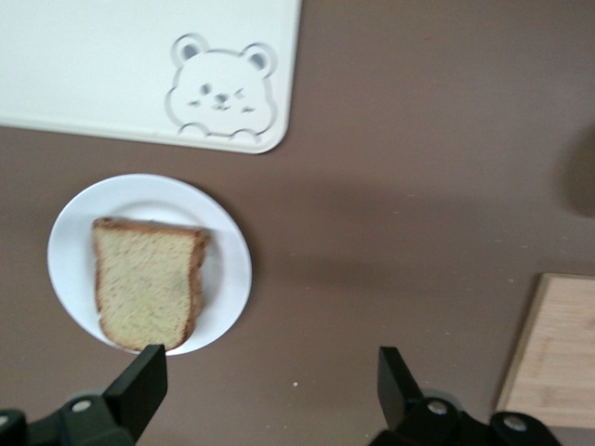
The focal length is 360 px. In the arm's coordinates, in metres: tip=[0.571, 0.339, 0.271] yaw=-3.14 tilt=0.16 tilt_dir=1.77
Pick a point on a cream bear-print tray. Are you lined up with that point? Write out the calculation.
Cream bear-print tray: at (195, 73)
Going straight down, the gripper lands at: (280, 211)
Error right in the image ≈ -0.086 m
Error up in the image ≈ 0.154 m
Image right, in the arm's axes = (cos(yaw), sin(yaw)) = (cos(-3.14), sin(-3.14)) = (-1.000, -0.002)
Image up, in the arm's axes = (-sin(yaw), cos(yaw)) = (0.002, -1.000)
Move = error right · image right + error up · image up = -0.086 · (-1.000, -0.002) + 0.154 · (0.002, -1.000) = (0.086, -0.154) m
Target = tip + move = (0.571, 0.339) + (0.086, -0.154) = (0.657, 0.185) m
Distance to move = √(0.086² + (-0.154)²) = 0.176 m
Lined up (within 0.02 m)? 0.176 ≥ 0.02, so no
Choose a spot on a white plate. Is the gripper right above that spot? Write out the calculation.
White plate: at (137, 195)
Going straight down, the gripper lands at: (280, 211)
Error right in the image ≈ -0.156 m
Error up in the image ≈ 0.028 m
Image right, in the arm's axes = (cos(yaw), sin(yaw)) = (cos(-3.14), sin(-3.14)) = (-1.000, -0.002)
Image up, in the arm's axes = (-sin(yaw), cos(yaw)) = (0.002, -1.000)
Move = error right · image right + error up · image up = -0.156 · (-1.000, -0.002) + 0.028 · (0.002, -1.000) = (0.156, -0.028) m
Target = tip + move = (0.571, 0.339) + (0.156, -0.028) = (0.727, 0.311) m
Distance to move = √(0.156² + (-0.028)²) = 0.158 m
Lined up (within 0.02 m)? 0.158 ≥ 0.02, so no
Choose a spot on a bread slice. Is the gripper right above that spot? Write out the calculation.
Bread slice: at (147, 262)
Going straight down, the gripper lands at: (280, 211)
Error right in the image ≈ -0.140 m
Error up in the image ≈ -0.036 m
Image right, in the arm's axes = (cos(yaw), sin(yaw)) = (cos(-3.14), sin(-3.14)) = (-1.000, -0.002)
Image up, in the arm's axes = (-sin(yaw), cos(yaw)) = (0.002, -1.000)
Move = error right · image right + error up · image up = -0.140 · (-1.000, -0.002) + (-0.036) · (0.002, -1.000) = (0.140, 0.036) m
Target = tip + move = (0.571, 0.339) + (0.140, 0.036) = (0.711, 0.375) m
Distance to move = √(0.140² + 0.036²) = 0.145 m
Lined up (within 0.02 m)? 0.145 ≥ 0.02, so no
